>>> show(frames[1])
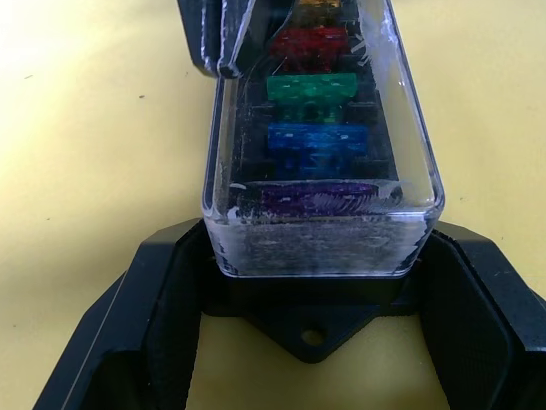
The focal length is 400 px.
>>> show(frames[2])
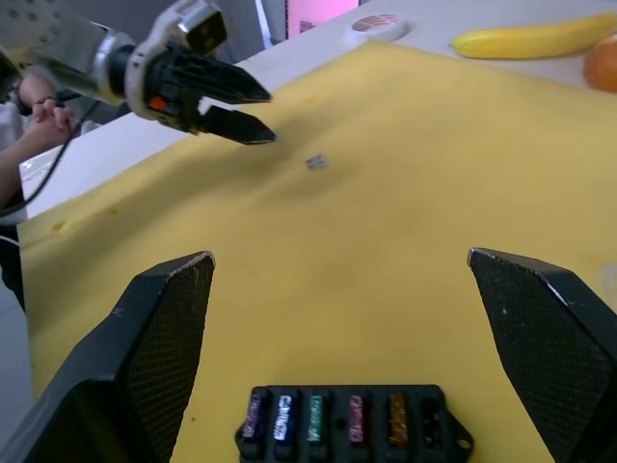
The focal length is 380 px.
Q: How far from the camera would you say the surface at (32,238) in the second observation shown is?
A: 37 centimeters
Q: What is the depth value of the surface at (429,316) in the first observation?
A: 8 centimeters
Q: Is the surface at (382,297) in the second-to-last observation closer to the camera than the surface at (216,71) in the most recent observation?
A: yes
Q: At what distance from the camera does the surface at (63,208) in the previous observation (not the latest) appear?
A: 12 centimeters
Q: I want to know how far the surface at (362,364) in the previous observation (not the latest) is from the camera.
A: 9 centimeters
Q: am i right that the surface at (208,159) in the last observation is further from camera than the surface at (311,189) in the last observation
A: yes
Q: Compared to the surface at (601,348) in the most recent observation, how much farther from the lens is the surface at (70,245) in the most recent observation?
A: 29 centimeters
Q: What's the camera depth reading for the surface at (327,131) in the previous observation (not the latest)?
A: 8 centimeters
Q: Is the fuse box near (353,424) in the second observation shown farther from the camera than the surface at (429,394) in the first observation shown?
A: yes
